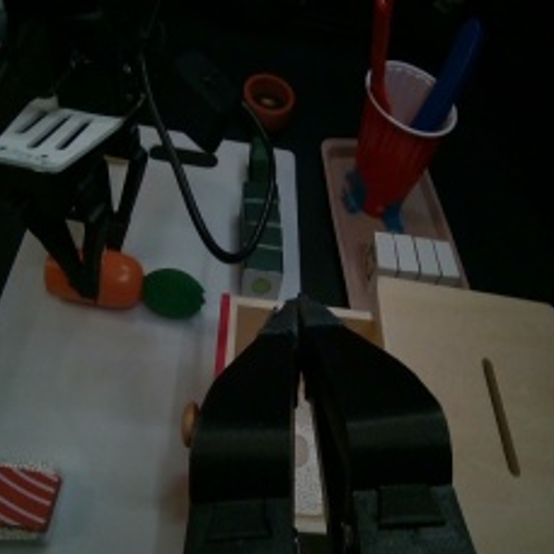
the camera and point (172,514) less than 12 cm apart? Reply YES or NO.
NO.
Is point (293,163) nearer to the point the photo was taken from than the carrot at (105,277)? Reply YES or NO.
NO.
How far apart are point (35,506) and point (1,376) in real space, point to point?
Around 11.0 cm, point to point.
